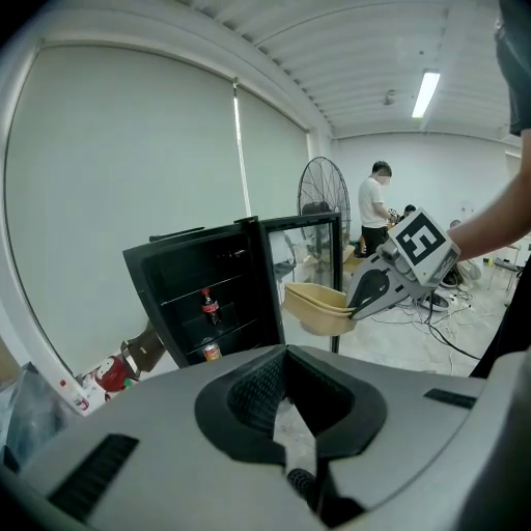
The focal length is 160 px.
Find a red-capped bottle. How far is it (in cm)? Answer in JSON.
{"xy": [211, 307], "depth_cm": 58.5}
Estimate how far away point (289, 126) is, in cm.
211.8
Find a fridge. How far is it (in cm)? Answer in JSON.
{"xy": [245, 260], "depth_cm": 55.1}
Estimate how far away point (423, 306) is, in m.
1.407
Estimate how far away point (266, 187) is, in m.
1.826
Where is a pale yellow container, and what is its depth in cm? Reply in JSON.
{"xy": [320, 322], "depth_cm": 26.0}
